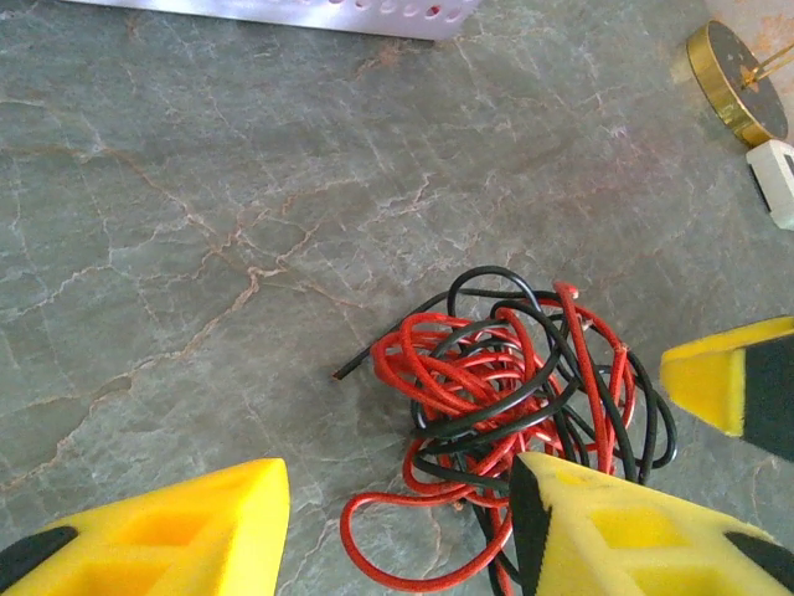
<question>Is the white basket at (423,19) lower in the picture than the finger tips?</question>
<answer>no</answer>
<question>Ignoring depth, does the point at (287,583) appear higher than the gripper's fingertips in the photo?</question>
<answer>no</answer>
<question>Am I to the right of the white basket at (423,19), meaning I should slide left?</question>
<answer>no</answer>
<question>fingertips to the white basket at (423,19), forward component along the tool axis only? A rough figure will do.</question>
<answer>0.22 m</answer>
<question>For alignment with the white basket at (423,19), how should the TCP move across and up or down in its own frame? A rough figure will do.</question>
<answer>right: 0.01 m, up: 0.09 m</answer>
